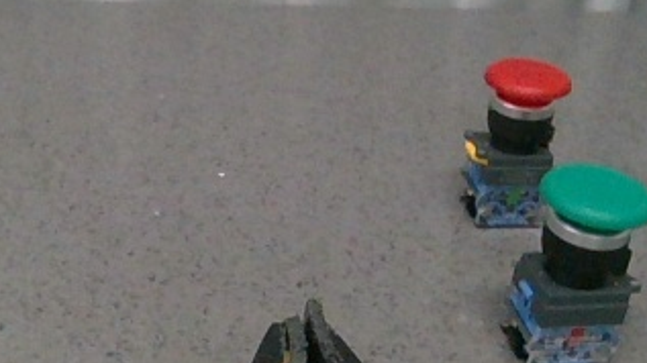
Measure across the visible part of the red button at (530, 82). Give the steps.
Real size ≈ 3.7 cm
Endpoints: (486, 82), (570, 82)
Size in the image = 570 − 486 = 84 px
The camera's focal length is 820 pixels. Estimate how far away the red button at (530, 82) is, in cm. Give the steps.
Depth = focal length × real size / size in the image = 820 × 3.7 / 84 = 36.1 cm
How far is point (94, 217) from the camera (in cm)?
39.8
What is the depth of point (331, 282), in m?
0.36
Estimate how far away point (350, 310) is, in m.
0.34
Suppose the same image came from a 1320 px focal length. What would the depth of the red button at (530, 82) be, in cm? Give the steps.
Depth = focal length × real size / size in the image = 1320 × 3.7 / 84 = 58.1 cm
